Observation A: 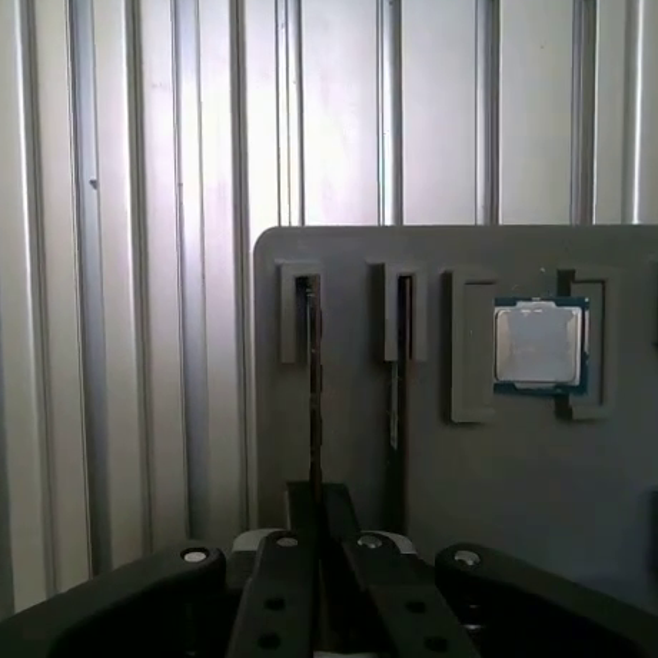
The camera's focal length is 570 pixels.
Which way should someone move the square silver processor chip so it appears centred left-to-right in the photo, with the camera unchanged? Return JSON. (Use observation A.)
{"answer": "left"}
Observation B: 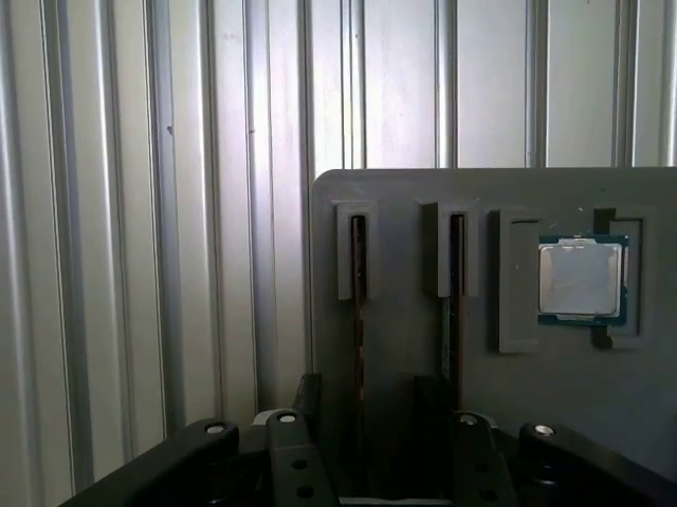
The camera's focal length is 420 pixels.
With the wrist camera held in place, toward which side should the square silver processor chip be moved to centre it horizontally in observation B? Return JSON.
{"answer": "left"}
